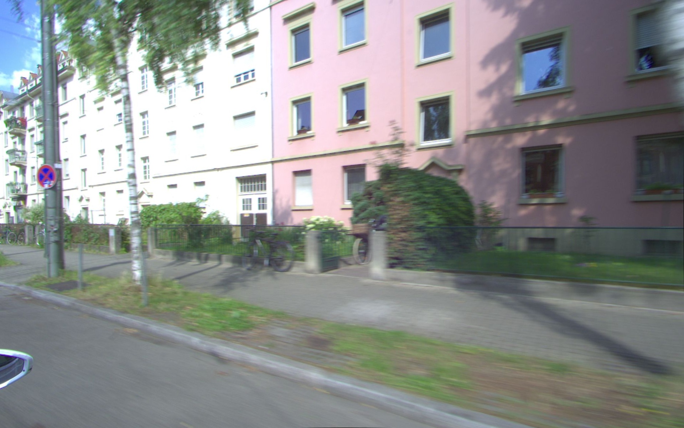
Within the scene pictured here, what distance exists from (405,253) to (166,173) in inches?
794

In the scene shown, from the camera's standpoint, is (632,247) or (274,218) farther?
(274,218)

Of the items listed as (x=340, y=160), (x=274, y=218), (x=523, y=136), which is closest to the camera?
(x=523, y=136)

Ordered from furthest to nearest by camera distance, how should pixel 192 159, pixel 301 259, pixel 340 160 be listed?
pixel 192 159
pixel 340 160
pixel 301 259

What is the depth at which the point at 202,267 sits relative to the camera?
32.8 ft

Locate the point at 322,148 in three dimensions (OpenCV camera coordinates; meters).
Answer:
(-0.87, -3.10, 15.62)

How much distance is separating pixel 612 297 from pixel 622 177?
6.41 metres

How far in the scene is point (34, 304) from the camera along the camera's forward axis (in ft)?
22.7

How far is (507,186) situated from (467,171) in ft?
4.64

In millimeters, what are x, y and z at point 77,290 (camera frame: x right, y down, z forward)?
(-5554, 1415, 7340)

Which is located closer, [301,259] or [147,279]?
[147,279]

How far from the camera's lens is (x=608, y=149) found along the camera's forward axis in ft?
32.8

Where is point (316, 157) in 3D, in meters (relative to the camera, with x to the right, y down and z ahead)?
(-1.17, -2.73, 15.75)

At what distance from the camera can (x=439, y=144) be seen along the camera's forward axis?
13.0 m

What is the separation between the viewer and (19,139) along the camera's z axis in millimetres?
39338

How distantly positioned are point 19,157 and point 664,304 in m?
50.0

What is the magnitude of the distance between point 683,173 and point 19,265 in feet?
66.1

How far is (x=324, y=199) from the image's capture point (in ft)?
51.3

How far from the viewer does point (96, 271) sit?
9.79 meters

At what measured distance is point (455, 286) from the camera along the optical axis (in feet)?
21.3

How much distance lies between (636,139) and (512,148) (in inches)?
122

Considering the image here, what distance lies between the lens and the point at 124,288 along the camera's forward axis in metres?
6.89

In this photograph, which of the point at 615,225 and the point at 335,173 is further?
the point at 335,173
